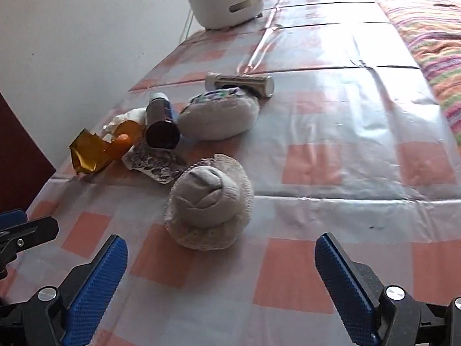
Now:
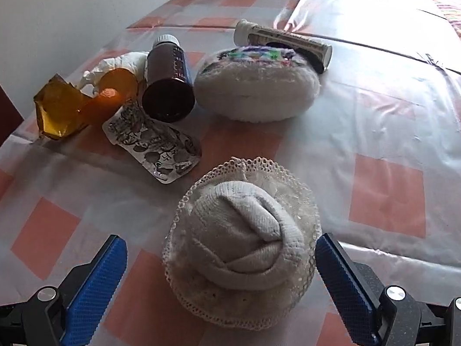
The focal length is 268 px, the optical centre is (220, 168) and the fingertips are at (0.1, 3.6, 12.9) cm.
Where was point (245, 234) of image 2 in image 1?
[202, 187]
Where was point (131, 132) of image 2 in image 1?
[141, 161]
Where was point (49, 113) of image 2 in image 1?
[83, 155]
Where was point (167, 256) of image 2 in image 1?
[167, 218]
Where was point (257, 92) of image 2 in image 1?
[214, 119]
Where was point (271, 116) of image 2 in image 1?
[228, 132]
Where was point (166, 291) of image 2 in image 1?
[168, 242]
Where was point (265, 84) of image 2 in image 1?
[218, 113]
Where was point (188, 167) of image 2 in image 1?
[178, 172]
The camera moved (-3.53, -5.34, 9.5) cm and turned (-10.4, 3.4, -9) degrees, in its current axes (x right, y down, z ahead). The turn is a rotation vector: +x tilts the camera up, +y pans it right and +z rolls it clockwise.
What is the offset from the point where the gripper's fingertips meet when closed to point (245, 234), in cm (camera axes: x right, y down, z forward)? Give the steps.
Match in image 1: (202, 187)
Lens distortion: small
With the camera's turn undone = (202, 187) rotated by (10.4, -3.4, 9) degrees = (187, 134)
Disparity in y = 134 - 234 = -100 px
Pixels from centre = 134 - 168 = -34 px
Depth = (focal length * move down - pixels from centre * move ahead) / disparity = (268 * (-5.34) - (-34) * 9.5) / (-100) = (-1431.12 - (-323)) / (-100) = -1108.12 / (-100) = 11.1 cm
Right of the camera = (x - centre x) * depth / focal length = (245 - 220) * 11.1 / 268 = 1.0 cm
Down from the camera = (y - centre y) * depth / focal length = (234 - 168) * 11.1 / 268 = 2.7 cm
From the fingertips = (right, down, depth) - fingertips = (1.0, 2.7, 11.1) - (0.1, 3.6, 12.9) = (0.9, -0.9, -1.8) cm
Would the fingertips close on that exact spot? maybe
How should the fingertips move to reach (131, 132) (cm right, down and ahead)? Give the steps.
Match in image 1: (141, 161)
Lens distortion: small
With the camera's turn undone = (141, 161) rotated by (10.4, -3.4, 9) degrees = (127, 97)
Disparity in y = 97 - 132 = -35 px
Pixels from centre = 97 - 168 = -71 px
Depth = (focal length * move down - pixels from centre * move ahead) / disparity = (268 * (-5.34) - (-71) * 9.5) / (-35) = (-1431.12 - (-674.5)) / (-35) = -756.62 / (-35) = 21.6 cm
Right of the camera ~ -7.5 cm
Down from the camera ~ -3.1 cm
From the fingertips = (right, down, depth) - fingertips = (-7.5, -3.1, 21.6) - (0.1, 3.6, 12.9) = (-7.6, -6.7, 8.7) cm
Would the fingertips close on that exact spot? no
